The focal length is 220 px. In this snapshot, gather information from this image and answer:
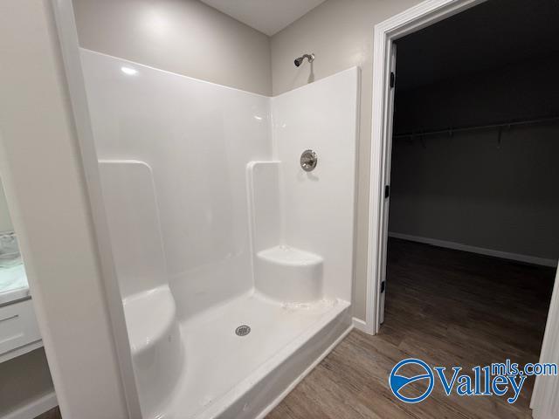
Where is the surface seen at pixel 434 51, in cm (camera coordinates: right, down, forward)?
(169, -172, 242)

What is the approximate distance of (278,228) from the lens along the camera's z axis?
2.23m

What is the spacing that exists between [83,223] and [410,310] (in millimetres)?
2416

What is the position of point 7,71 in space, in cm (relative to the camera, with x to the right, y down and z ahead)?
(-42, -21, 34)

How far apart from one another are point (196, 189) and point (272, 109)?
41.3 inches

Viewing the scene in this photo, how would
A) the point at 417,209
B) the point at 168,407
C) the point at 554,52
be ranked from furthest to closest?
the point at 417,209 > the point at 554,52 > the point at 168,407

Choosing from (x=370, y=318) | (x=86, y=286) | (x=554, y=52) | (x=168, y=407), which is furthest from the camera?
(x=554, y=52)

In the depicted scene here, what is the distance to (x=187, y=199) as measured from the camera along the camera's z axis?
1.66m

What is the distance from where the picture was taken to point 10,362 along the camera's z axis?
1.14 m

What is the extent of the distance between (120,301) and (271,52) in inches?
92.1

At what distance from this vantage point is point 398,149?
13.0 feet

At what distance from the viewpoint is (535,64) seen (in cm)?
266

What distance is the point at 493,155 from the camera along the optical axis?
3.00 meters

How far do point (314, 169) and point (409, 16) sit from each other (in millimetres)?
1079

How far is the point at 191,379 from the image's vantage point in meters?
1.30

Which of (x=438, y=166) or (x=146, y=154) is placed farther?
(x=438, y=166)

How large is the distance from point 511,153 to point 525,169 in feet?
0.85

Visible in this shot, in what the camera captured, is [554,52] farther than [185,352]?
Yes

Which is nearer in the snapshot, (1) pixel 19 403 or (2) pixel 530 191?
(1) pixel 19 403

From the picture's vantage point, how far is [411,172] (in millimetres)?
3844

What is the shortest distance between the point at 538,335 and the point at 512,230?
1896 millimetres

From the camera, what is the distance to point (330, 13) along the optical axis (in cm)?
162

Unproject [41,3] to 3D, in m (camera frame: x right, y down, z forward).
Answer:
(-0.38, -0.33, 0.35)
